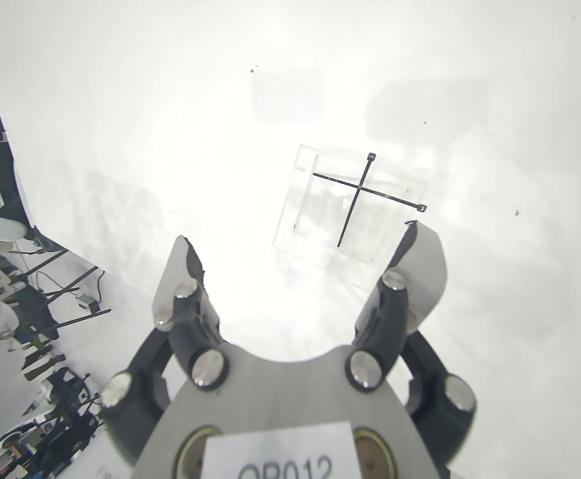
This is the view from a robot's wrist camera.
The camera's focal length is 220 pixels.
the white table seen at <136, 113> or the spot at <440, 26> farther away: white table seen at <136, 113>
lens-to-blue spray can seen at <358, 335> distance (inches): can't see any blue spray can
